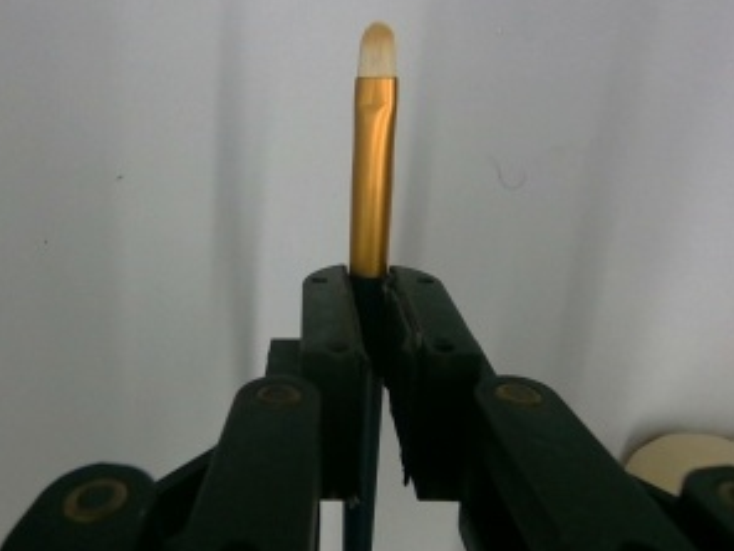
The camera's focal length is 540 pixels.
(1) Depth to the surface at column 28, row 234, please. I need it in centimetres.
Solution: 16.0 centimetres
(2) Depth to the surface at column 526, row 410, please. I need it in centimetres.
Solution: 6.4 centimetres
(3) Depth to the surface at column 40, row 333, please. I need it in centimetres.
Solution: 16.8 centimetres
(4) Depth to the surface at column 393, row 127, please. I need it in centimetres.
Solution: 8.3 centimetres
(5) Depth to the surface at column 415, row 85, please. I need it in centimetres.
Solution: 16.4 centimetres
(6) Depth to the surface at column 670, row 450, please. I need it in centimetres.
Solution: 19.2 centimetres
